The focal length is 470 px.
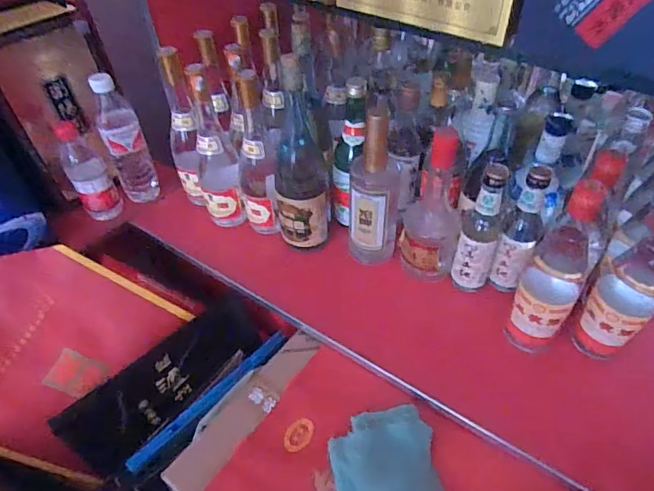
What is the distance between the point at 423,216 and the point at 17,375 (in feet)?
2.05

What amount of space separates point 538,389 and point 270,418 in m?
0.37

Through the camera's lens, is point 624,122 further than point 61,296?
No

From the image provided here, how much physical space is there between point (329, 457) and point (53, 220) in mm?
616

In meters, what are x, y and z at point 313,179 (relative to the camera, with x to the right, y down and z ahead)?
(-0.019, -0.099, 0.694)

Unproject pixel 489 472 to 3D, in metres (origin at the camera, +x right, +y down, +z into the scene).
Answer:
(0.195, 0.271, 0.545)

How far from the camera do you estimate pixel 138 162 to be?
2.748 feet

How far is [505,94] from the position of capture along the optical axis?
74.7 cm

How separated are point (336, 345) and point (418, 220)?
0.714 feet

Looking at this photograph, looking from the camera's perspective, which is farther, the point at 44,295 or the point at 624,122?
the point at 44,295

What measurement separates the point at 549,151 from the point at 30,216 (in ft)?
2.59

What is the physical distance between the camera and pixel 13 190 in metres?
0.77

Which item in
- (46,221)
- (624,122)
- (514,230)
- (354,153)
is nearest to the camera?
(624,122)

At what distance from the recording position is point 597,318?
0.57m

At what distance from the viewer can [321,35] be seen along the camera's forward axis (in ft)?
2.56

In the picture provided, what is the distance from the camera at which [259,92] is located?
0.81 meters

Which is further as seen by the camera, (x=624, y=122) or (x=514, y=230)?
(x=514, y=230)

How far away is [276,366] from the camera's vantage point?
2.184ft

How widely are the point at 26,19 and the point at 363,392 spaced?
76.8 centimetres

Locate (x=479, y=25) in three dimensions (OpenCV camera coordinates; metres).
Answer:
(0.142, -0.204, 0.424)

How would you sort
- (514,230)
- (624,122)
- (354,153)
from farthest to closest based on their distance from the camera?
(354,153) > (514,230) > (624,122)

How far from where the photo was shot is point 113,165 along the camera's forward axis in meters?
0.83

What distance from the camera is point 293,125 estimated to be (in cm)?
65.7
